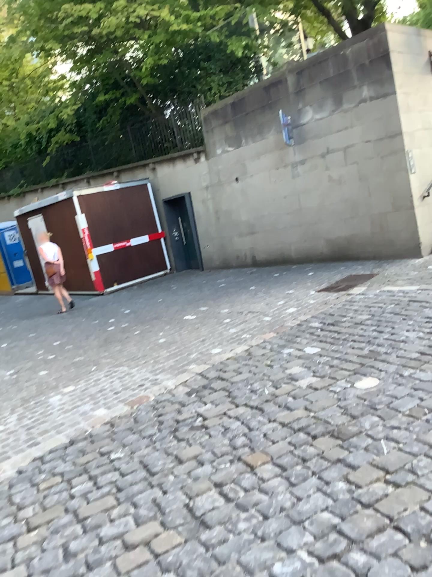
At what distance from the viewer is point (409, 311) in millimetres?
4727

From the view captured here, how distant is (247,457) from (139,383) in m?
1.95

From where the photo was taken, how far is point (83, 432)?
3.53 meters

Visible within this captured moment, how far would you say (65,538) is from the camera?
226 centimetres

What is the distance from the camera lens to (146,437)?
10.6 feet

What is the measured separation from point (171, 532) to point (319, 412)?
1.25 metres

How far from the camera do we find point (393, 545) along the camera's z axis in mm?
1776

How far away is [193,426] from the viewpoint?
10.7 feet

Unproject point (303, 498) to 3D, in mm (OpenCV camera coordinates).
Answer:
(403, 978, 2178)

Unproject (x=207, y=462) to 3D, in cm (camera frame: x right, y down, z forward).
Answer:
(-4, 102, 271)

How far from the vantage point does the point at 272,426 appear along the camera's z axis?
2971 mm

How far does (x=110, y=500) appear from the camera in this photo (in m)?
2.51

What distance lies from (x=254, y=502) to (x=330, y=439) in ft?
2.06

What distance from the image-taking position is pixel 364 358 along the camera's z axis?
12.4 feet

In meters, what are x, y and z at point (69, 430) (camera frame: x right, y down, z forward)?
(-1.10, 1.12, 3.62)

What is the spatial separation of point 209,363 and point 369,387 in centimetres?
175
